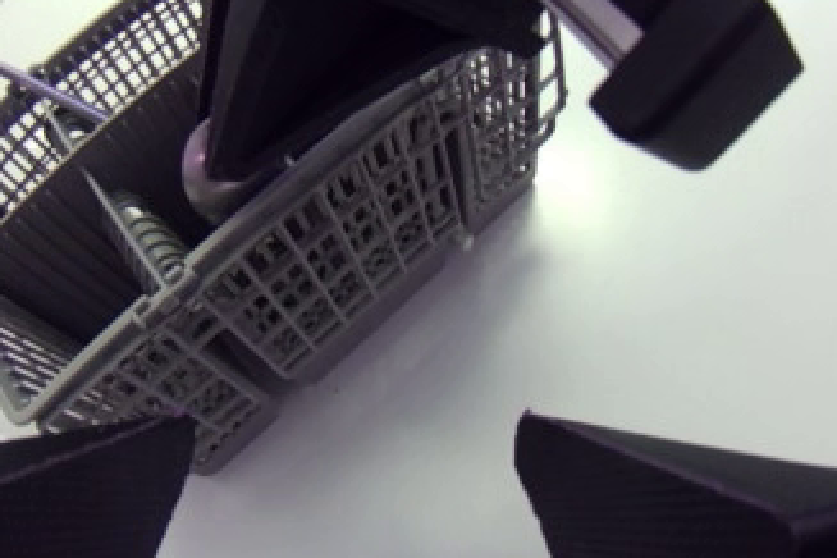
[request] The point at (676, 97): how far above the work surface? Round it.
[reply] Relative to the work surface, the height of the point at (676, 97) is 8 inches.
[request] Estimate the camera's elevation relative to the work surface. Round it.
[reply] The camera is 9 inches above the work surface.
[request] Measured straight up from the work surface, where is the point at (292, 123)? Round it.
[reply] Relative to the work surface, the height of the point at (292, 123) is 6 inches.
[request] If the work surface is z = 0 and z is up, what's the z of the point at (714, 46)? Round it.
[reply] Measured up from the work surface, the point at (714, 46) is at 8 inches.
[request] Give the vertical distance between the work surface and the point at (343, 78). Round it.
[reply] The point at (343, 78) is 6 inches above the work surface.
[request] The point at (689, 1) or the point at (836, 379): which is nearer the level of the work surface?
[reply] The one that's lower is the point at (836, 379).
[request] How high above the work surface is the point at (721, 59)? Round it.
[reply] Measured up from the work surface, the point at (721, 59) is at 8 inches.
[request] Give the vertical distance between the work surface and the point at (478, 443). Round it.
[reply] Relative to the work surface, the height of the point at (478, 443) is 0 inches.
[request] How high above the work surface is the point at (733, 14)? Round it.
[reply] The point at (733, 14) is 8 inches above the work surface.
